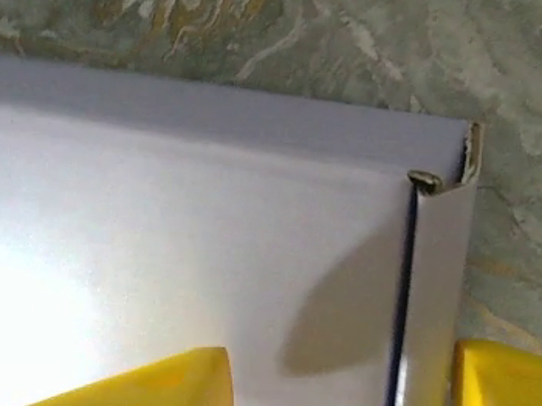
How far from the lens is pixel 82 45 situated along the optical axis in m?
0.147

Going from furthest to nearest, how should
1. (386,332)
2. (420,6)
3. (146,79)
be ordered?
(146,79), (420,6), (386,332)

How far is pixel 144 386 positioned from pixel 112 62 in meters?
0.087

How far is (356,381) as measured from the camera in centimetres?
9.3

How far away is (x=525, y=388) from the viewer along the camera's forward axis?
74 millimetres

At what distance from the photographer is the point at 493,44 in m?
0.106

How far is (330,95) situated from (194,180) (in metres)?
0.042

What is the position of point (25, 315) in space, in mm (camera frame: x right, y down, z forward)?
(-45, 20, 119)

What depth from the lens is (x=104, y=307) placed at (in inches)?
4.32

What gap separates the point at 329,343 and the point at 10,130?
6.3cm

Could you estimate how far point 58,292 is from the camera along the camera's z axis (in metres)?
0.113

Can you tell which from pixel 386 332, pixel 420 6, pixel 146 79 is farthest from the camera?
pixel 146 79

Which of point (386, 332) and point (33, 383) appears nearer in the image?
point (386, 332)

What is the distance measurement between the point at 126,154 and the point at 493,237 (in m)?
0.071

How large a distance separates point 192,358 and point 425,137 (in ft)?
0.164

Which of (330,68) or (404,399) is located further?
(330,68)

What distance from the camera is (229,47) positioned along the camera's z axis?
0.130 m

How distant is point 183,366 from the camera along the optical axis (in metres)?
0.087

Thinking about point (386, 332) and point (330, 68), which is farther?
point (330, 68)

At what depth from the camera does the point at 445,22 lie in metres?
0.108

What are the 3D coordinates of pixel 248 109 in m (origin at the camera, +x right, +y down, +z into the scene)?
(-0.004, -0.017, 0.109)

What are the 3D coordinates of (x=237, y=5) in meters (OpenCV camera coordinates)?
(-0.007, -0.042, 0.126)
